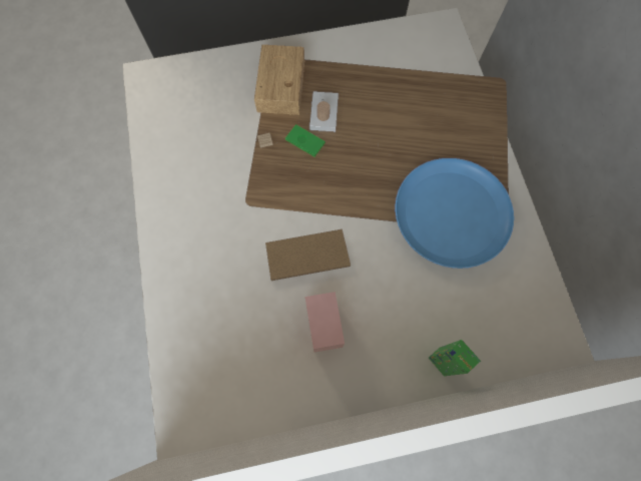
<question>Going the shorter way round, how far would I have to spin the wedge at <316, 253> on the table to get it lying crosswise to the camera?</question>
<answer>11 deg</answer>
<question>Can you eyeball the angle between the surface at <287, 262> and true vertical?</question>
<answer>80 deg</answer>
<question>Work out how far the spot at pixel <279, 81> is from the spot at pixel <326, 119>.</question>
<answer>4.9 inches</answer>
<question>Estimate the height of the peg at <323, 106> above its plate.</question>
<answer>1.2 inches</answer>
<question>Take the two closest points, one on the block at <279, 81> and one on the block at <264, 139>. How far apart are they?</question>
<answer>2.2 inches</answer>
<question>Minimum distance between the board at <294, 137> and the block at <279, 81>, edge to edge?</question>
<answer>1.1 inches</answer>
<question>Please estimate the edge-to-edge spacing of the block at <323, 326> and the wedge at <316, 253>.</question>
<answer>2.2 inches</answer>
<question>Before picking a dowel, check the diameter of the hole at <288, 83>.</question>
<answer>0.7 inches</answer>
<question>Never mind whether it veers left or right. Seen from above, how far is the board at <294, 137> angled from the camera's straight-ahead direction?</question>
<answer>57 deg</answer>
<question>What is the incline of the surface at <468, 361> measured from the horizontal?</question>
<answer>0 deg</answer>
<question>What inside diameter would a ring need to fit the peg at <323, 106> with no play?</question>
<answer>1.1 inches</answer>
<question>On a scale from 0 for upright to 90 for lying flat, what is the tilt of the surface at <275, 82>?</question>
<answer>90 deg</answer>
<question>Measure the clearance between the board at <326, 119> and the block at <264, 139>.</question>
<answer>3.4 inches</answer>
